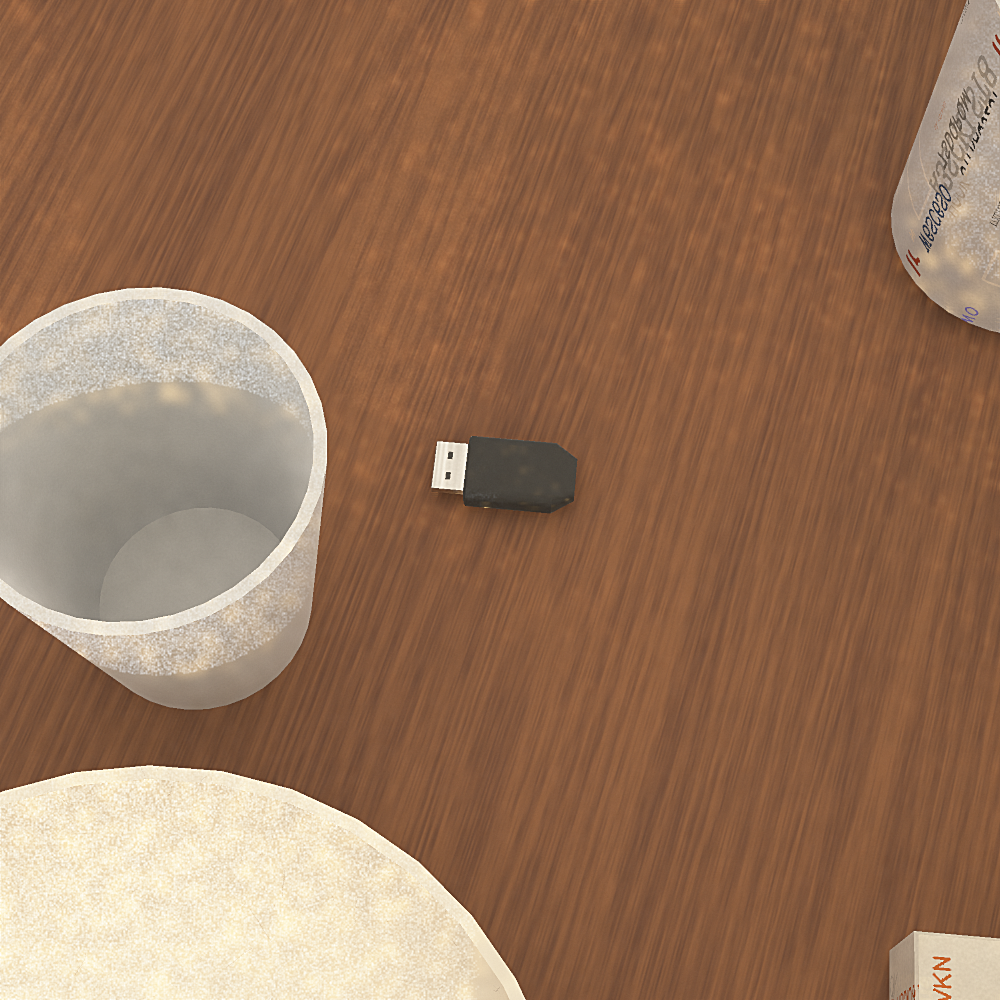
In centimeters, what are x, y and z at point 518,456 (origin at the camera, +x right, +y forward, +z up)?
(0.5, 46.2, 1.2)

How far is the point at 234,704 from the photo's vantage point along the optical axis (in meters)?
0.442

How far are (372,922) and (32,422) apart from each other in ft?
0.460

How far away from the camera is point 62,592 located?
16.59 inches

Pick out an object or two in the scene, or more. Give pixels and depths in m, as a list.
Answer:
- cup (162, 491): 0.450 m

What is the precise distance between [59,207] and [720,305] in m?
0.197

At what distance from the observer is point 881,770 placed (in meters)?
0.435

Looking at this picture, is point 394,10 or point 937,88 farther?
point 394,10

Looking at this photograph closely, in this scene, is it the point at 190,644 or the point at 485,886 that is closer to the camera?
the point at 190,644

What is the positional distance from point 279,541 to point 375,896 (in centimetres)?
11.2

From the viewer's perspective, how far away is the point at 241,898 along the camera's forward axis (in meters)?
0.399

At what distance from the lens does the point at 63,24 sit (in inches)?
20.97

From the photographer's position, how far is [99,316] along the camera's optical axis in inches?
15.27

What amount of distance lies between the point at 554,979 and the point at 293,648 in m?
0.106

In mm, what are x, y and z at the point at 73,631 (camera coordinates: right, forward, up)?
(-88, 353, -27)

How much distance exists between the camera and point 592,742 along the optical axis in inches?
17.26

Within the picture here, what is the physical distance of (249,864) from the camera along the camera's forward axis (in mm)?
394

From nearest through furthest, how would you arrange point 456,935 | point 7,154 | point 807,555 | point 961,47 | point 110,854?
point 456,935, point 110,854, point 961,47, point 807,555, point 7,154
